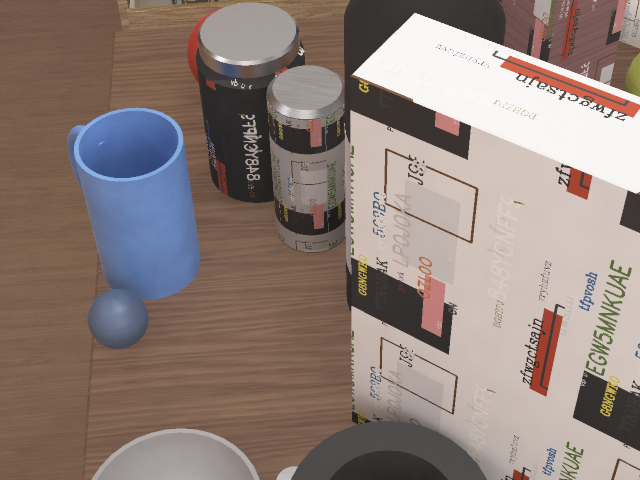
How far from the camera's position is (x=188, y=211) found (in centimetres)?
77.2

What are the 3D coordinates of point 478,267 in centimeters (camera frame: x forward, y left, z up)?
(55.7, -7.7, -1.3)

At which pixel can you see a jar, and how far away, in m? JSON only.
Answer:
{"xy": [240, 92], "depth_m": 0.777}

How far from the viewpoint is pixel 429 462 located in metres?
0.651

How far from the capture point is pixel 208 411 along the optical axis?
73.6 cm

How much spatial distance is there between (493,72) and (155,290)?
0.350 meters

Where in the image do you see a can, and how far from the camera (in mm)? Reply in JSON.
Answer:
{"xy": [308, 157], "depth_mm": 753}

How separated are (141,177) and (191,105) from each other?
0.233 m

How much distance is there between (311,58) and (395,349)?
1.308 feet

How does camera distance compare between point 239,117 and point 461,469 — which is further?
point 239,117

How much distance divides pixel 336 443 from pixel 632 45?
495mm

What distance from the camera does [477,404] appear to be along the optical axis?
633 millimetres

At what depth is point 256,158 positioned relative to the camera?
821 mm

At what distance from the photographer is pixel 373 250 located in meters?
0.598

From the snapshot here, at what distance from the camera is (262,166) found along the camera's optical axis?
32.56 inches

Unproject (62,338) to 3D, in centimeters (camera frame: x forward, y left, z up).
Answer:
(172.8, 38.6, -14.8)

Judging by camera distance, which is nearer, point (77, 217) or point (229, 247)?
point (229, 247)

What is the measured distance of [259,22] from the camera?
79.1 centimetres
